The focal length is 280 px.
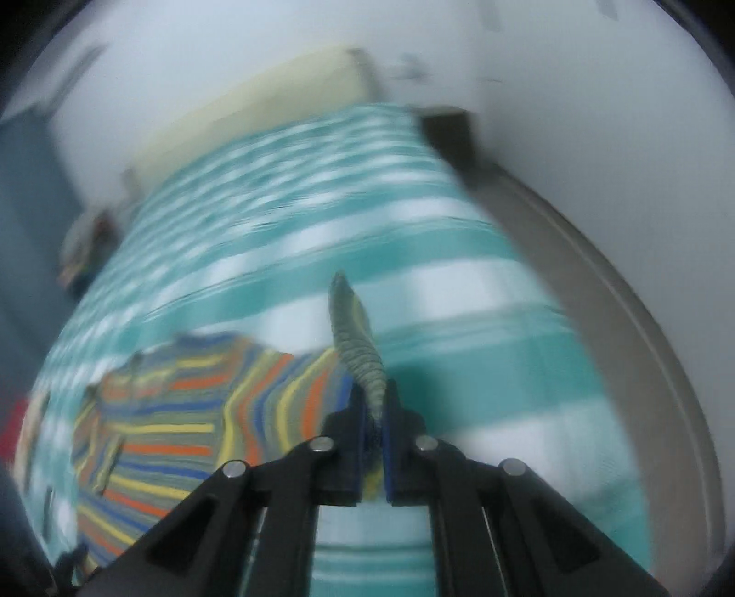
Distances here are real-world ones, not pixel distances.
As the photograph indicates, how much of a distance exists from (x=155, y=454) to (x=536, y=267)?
3.632 feet

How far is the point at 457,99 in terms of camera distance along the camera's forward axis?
1261 millimetres

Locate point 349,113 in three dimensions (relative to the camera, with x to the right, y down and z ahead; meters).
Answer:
(-0.096, -0.925, 1.052)

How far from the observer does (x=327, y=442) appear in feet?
0.264

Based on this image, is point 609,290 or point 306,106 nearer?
point 609,290

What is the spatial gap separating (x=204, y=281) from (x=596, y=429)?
54.0 centimetres

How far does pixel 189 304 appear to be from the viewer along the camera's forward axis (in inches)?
15.25

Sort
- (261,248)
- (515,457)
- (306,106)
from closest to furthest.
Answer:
(515,457), (261,248), (306,106)

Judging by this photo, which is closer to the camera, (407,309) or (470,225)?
(407,309)

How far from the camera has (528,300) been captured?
0.221m

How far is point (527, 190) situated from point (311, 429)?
145.0 centimetres

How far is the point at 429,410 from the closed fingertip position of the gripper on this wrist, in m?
0.077

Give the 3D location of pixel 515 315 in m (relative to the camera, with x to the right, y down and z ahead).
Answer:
(0.120, -0.001, 0.214)

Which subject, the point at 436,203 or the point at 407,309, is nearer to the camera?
the point at 407,309

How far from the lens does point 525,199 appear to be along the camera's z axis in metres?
1.179

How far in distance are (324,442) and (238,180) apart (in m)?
1.226

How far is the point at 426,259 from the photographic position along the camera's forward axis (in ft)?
0.936

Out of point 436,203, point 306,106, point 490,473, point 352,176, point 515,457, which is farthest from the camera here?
point 306,106

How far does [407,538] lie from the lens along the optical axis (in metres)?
0.136

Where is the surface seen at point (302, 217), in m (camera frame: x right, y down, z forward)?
(-0.121, -0.174, 0.470)

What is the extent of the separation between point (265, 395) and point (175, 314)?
27.5 centimetres

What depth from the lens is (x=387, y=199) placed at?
417 mm

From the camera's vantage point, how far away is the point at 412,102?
4.206 feet

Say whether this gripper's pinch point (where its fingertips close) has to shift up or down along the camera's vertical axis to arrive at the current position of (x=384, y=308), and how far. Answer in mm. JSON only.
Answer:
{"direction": "up", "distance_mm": 43}

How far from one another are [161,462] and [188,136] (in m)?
1.703

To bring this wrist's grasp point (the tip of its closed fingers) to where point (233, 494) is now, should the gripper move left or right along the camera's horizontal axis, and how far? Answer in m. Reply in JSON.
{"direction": "left", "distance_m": 0.036}

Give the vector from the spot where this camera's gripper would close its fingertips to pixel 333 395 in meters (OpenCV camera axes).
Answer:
(-0.030, 0.027, 0.091)
